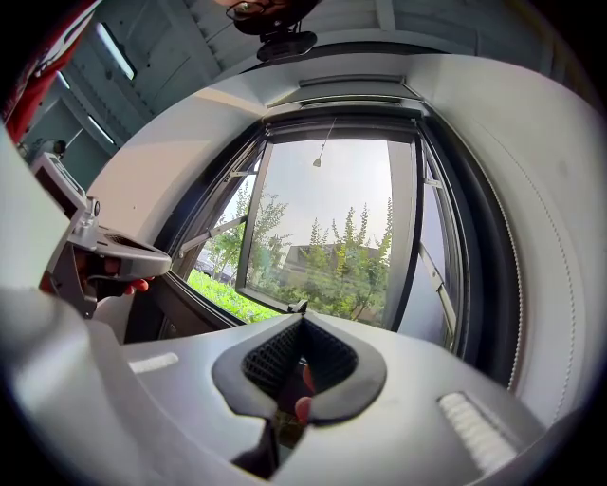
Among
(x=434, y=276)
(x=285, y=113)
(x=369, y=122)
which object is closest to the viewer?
(x=434, y=276)

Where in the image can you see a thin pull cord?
(321,153)

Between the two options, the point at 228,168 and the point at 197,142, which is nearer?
the point at 197,142

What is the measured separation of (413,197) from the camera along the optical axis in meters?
0.419

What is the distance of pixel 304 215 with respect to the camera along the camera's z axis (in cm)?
56.7

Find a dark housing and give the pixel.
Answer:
(341, 96)

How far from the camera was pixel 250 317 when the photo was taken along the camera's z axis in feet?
2.397

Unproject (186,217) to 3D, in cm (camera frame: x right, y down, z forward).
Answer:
(-35.3, -7.6, 36.2)

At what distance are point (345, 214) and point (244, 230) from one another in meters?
0.444

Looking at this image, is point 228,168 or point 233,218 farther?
point 233,218

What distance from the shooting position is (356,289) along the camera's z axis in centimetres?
49.7

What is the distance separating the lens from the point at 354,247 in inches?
19.77

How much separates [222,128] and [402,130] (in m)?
0.680

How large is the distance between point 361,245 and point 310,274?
224 mm

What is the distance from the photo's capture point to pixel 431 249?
327 millimetres

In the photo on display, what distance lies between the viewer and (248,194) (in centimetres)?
61.6

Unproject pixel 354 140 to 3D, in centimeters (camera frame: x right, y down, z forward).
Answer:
(21.3, -42.4, 50.5)

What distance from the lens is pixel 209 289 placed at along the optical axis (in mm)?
791

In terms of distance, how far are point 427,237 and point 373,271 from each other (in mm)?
211
